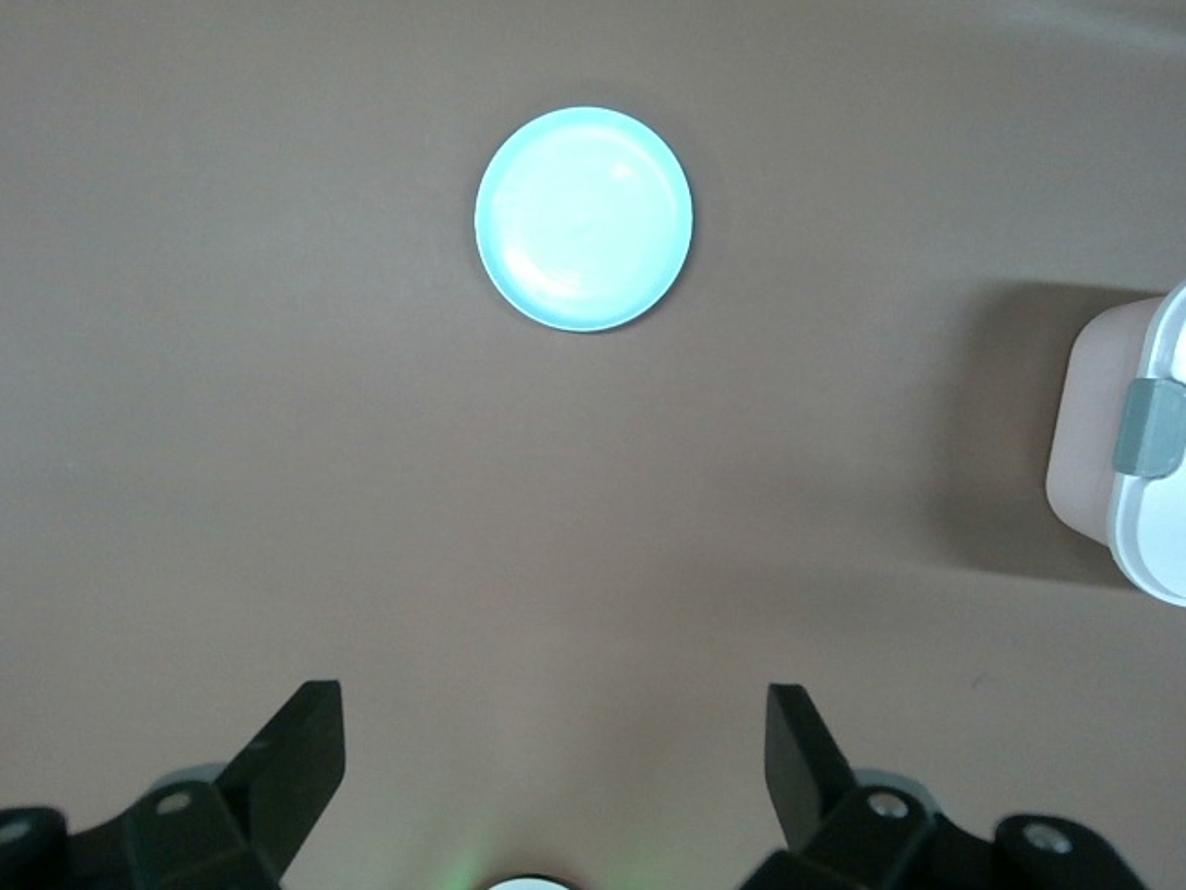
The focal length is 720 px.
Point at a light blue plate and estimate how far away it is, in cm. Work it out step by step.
Location: (582, 217)
Edge pixels: (506, 297), (662, 141)
Size in pixels = sqrt((662 - 506)^2 + (297 - 141)^2) = 221 px
True size ≈ 18.5 cm
Distance from the camera = focal length * true size / size in pixels = 720 * 18.5 / 221 = 60.3 cm
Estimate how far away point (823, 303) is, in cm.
62.2
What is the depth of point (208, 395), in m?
0.666
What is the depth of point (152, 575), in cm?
69.2
